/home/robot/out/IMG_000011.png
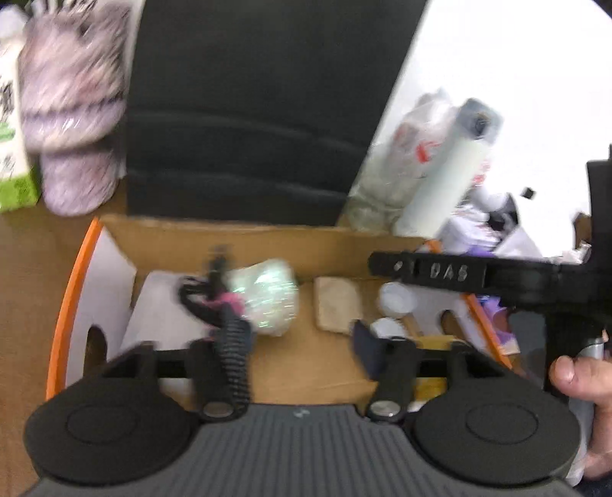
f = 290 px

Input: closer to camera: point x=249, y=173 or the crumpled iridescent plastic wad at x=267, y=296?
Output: the crumpled iridescent plastic wad at x=267, y=296
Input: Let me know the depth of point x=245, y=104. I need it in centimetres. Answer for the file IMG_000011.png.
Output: 23.7 cm
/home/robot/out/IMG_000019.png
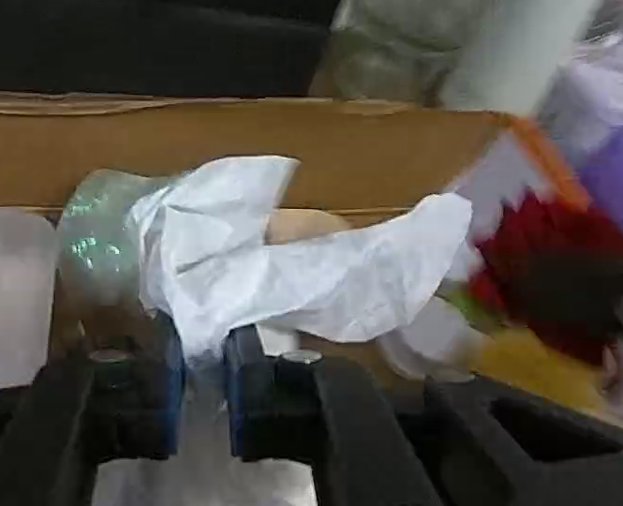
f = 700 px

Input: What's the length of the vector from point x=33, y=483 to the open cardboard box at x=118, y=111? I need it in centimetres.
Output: 20.8 cm
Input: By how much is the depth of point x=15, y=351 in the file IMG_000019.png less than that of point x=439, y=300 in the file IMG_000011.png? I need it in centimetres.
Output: 6.9 cm
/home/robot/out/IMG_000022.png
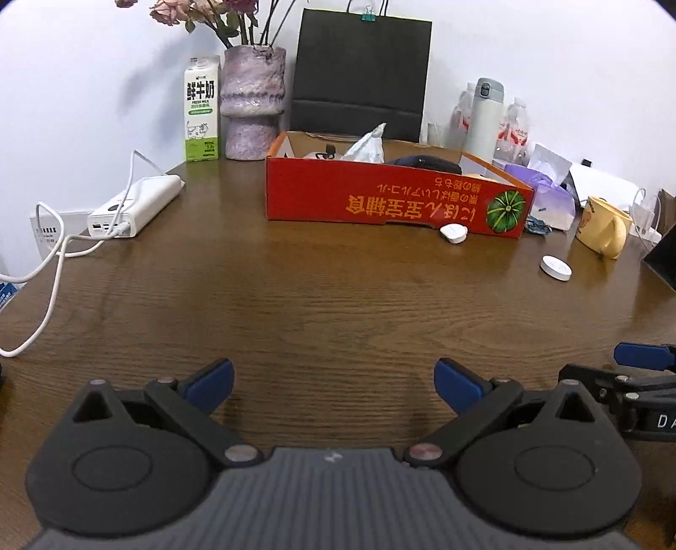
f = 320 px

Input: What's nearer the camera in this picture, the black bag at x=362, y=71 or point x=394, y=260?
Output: point x=394, y=260
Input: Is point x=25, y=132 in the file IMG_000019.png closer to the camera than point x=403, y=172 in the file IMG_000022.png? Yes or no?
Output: yes
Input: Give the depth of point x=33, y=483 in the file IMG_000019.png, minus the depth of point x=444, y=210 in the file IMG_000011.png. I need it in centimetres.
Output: -29.0 cm
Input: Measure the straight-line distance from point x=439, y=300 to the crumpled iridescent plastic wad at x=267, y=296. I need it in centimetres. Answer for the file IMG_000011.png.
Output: 18.3 cm
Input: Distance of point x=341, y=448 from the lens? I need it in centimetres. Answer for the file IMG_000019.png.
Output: 8.1 cm
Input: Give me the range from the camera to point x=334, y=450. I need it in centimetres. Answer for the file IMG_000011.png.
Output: 4.7 cm
